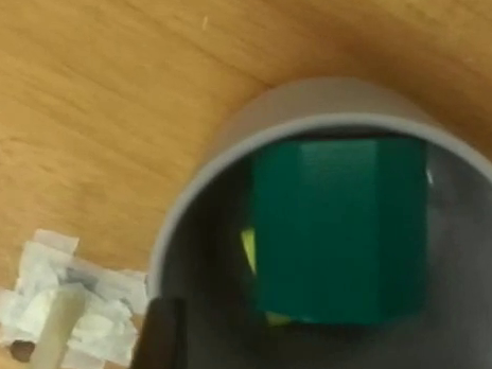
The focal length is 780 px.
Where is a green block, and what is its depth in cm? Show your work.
Pixel: (334, 232)
Edge pixels: (339, 139), (339, 324)
Apparent size = 324 − 139 = 185 px
Real size ≈ 4.3 cm
Distance = focal length × real size ÷ apparent size = 780 × 4.3 ÷ 185 = 18.1 cm
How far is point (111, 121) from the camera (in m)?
0.22
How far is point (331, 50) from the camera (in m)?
0.21
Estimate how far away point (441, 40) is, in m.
0.21
